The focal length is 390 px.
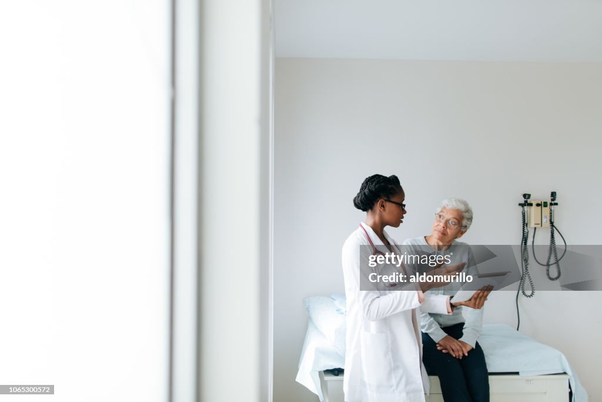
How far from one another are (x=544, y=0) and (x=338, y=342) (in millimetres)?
2026

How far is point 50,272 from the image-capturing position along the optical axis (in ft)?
0.92

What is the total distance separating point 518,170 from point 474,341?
137cm

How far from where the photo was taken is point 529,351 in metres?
2.06

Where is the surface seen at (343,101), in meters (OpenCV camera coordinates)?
(0.29, -0.69, 2.70)

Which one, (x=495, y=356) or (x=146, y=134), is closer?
(x=146, y=134)

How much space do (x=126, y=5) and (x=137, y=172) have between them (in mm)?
154

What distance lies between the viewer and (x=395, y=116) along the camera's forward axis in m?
2.71

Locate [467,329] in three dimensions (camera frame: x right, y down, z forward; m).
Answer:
(0.86, 0.66, 2.01)

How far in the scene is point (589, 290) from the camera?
9.14 ft

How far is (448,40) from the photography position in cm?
242

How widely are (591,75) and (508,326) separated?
6.17 feet

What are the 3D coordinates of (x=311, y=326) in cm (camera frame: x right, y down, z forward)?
(6, 78, 243)

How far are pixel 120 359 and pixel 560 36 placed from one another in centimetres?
290

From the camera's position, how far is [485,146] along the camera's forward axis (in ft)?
9.02

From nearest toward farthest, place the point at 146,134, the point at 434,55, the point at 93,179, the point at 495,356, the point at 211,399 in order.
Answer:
1. the point at 93,179
2. the point at 146,134
3. the point at 211,399
4. the point at 495,356
5. the point at 434,55

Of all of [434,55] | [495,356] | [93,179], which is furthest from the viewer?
[434,55]

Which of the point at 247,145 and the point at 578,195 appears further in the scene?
the point at 578,195

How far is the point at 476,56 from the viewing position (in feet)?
8.75

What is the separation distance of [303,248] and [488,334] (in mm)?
1265

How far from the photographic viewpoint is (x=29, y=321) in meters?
0.26

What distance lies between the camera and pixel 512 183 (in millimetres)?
2744

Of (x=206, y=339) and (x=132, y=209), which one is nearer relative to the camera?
(x=132, y=209)
